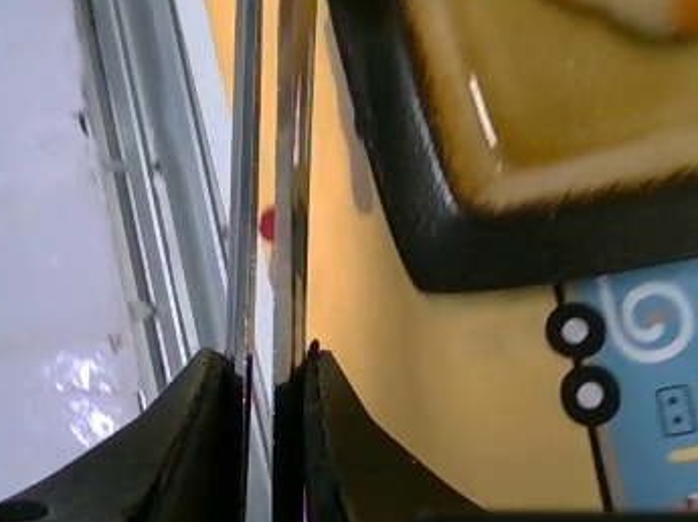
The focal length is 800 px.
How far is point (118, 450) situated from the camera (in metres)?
0.09

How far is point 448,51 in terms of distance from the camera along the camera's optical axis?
0.26 meters

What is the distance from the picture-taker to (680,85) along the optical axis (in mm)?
236

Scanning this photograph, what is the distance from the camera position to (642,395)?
24.9 cm

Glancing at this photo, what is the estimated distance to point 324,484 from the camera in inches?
3.45

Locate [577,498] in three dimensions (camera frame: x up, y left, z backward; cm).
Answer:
(-7.7, -7.3, -25.8)

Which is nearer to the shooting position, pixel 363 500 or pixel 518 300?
pixel 363 500

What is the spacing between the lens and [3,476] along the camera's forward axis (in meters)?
0.37

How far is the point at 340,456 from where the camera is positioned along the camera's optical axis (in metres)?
0.09

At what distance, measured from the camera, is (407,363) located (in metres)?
0.28

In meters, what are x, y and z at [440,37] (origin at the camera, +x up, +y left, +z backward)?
(0.072, -0.029, -0.261)

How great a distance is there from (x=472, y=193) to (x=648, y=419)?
0.290ft

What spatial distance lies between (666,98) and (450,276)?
0.268 feet

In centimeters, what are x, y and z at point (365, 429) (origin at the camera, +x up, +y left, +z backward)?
(-2.2, -0.2, -10.4)

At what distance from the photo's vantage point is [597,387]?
25.4 centimetres

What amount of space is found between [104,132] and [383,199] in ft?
0.47

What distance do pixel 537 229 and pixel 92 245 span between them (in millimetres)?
196

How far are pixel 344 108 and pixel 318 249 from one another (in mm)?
52

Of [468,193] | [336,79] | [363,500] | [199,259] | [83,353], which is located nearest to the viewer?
[363,500]

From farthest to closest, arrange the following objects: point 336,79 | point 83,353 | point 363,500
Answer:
point 83,353, point 336,79, point 363,500

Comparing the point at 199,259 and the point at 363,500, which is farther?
the point at 199,259

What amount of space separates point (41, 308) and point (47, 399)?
42 mm

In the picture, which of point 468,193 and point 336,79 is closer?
point 468,193
